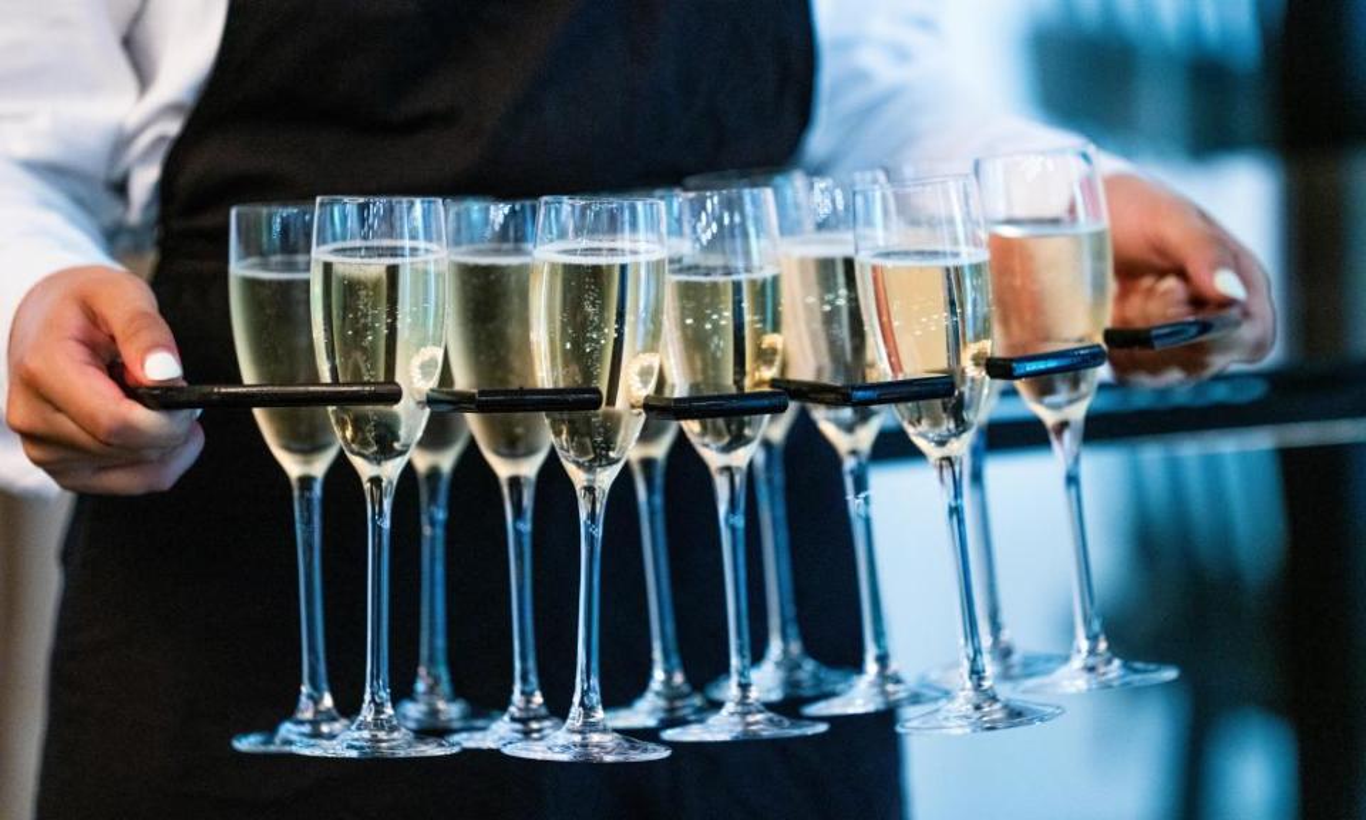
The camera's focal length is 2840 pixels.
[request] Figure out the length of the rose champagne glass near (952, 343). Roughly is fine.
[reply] It's 227 mm long.
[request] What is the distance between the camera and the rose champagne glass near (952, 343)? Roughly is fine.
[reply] The rose champagne glass near (952, 343) sits about 1168 mm away.
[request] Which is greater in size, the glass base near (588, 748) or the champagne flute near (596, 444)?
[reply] It'd be the champagne flute.
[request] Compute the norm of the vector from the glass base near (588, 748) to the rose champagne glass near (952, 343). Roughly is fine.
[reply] Close to 226 mm.
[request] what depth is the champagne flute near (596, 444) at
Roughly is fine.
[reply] Depth: 1146 mm.
